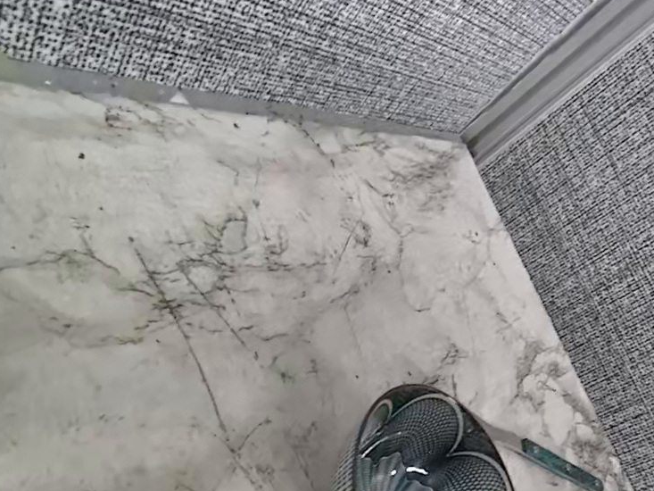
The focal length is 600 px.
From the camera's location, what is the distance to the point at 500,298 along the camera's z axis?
49.7cm

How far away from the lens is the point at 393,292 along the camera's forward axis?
1.309ft

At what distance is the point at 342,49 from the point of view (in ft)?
1.421

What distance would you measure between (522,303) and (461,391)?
0.153 metres

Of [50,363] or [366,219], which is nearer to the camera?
[50,363]

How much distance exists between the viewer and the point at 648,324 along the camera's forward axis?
558 mm

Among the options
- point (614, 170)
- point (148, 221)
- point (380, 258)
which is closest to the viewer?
point (148, 221)

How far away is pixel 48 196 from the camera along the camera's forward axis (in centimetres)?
27.1

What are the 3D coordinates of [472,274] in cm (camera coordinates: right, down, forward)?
(12.2, 2.4, 48.4)

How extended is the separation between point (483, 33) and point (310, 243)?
24.3cm

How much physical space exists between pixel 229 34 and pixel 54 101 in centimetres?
11.4

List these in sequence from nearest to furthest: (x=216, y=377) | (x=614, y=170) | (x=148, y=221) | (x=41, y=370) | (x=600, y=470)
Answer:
(x=41, y=370) < (x=216, y=377) < (x=148, y=221) < (x=600, y=470) < (x=614, y=170)

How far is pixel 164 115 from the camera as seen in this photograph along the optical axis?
1.111 ft

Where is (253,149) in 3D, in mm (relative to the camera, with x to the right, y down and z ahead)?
(-39, -49, 374)

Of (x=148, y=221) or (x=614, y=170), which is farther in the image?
(x=614, y=170)

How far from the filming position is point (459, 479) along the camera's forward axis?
0.966ft

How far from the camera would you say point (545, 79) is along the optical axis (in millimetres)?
593

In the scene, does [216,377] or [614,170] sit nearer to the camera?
[216,377]

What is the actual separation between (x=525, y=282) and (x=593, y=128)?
16.5 centimetres

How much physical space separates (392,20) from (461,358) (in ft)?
0.729

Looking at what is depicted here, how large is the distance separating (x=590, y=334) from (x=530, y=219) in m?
0.131

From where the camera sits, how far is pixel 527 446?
0.401 m

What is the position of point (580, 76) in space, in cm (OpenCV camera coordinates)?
(25.0, -15.1, 58.7)
